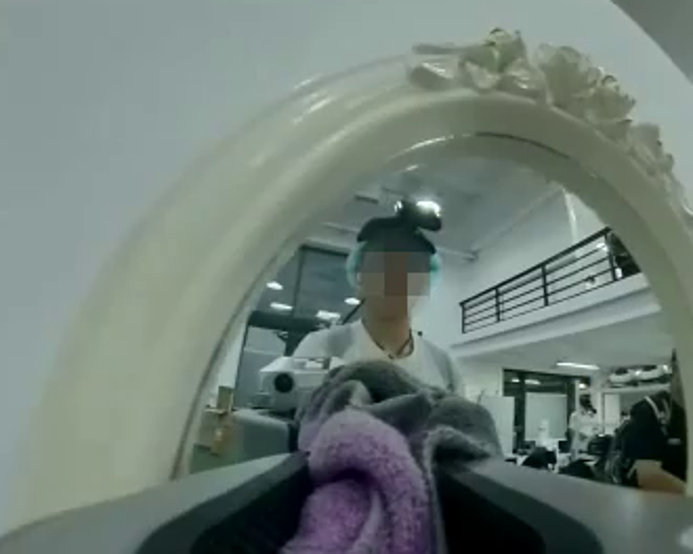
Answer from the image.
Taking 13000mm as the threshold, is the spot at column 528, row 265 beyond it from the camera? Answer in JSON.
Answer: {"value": false}
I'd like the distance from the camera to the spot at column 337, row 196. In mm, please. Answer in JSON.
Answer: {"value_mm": 152}
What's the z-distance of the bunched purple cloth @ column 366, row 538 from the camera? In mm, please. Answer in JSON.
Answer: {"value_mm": 71}
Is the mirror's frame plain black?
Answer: No, the mirror's frame is a creamy off-white.
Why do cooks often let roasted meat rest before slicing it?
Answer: Resting helps the meat hold on to its juices when it is cut.
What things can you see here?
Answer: I can see an ornate mirror, purple and grey cloths, a gripper, and reflections of a person in a cap, a balcony railing and ceiling lights.
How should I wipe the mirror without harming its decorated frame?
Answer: Wipe the mirror gently with a soft cloth and avoid pressing on the raised flowers, which could chip.
